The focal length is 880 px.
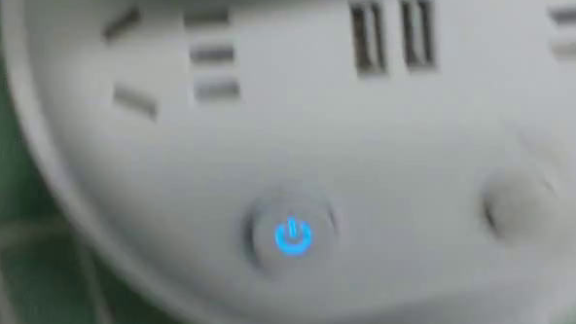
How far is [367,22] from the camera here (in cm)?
15.2

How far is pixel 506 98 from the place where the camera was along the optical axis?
6.14 inches

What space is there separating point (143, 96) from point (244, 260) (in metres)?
0.04

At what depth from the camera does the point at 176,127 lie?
0.16 meters

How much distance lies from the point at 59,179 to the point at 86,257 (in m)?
0.04

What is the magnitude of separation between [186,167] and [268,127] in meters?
0.02

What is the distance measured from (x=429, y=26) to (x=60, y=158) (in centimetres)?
7.0

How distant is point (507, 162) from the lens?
159 mm

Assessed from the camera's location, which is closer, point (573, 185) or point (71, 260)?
point (573, 185)

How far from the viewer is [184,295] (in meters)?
0.17

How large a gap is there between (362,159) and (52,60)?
0.06 metres

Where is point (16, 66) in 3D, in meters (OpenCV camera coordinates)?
(-0.048, -0.017, 0.158)

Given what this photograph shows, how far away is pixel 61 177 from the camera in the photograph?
0.535 feet

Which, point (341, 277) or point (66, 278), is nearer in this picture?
point (341, 277)

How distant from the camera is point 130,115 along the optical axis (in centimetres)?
15.6

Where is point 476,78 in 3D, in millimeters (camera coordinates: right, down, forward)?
(34, -15, 155)

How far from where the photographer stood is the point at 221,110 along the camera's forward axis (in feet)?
0.51

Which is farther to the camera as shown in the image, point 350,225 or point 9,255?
point 9,255

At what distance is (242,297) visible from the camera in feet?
0.55

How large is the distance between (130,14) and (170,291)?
53 mm

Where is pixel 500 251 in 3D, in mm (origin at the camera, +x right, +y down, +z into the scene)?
(40, 17, 164)
